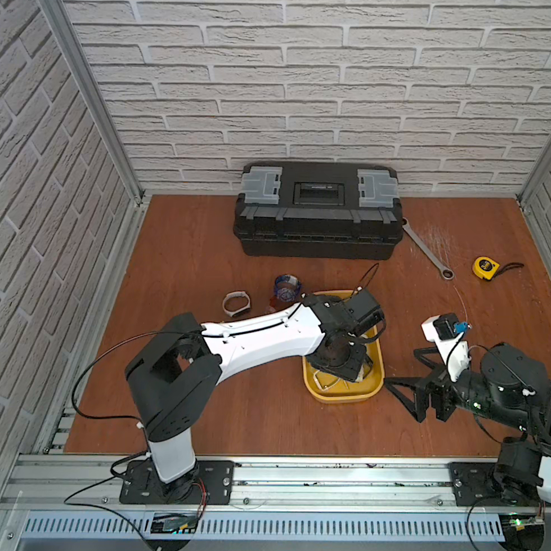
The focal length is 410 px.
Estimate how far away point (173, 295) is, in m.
1.009
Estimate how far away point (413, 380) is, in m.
0.599
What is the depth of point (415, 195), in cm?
126.7
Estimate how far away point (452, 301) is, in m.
1.011
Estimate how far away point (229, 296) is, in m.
0.996
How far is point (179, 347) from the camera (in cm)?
51.3
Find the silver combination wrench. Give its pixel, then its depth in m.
(447, 273), 1.054 m
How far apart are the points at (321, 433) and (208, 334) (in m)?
0.455
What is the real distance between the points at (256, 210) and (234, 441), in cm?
49.2
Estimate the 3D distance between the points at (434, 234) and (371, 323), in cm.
53.6
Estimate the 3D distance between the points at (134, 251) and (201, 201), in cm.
24.3
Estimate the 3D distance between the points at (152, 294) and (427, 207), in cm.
79.8
